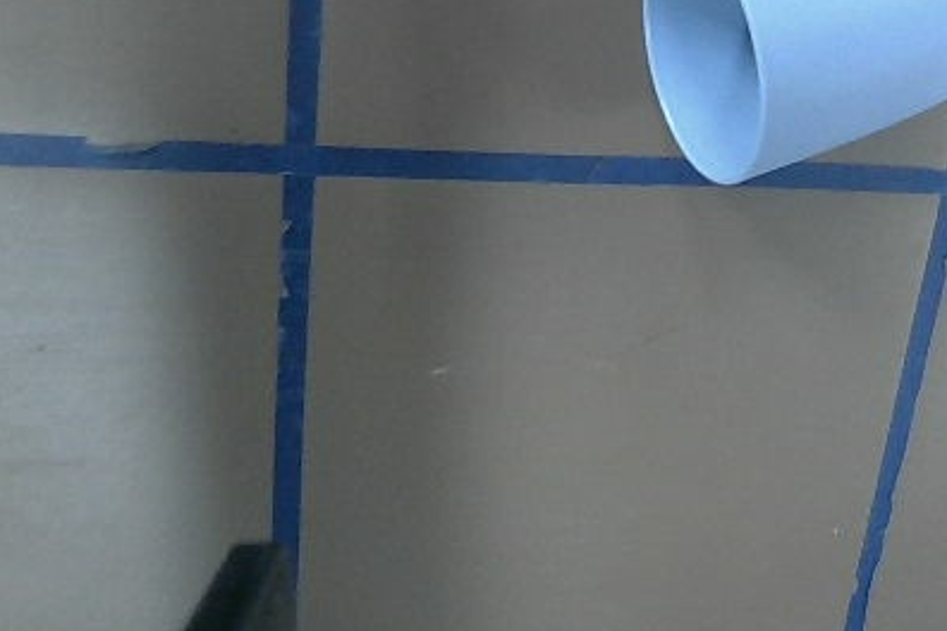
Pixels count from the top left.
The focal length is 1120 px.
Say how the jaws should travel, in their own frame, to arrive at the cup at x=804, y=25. right: 2.2 inches, up: 3.1 inches, forward: 6.5 inches
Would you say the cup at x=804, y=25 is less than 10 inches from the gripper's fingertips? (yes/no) yes
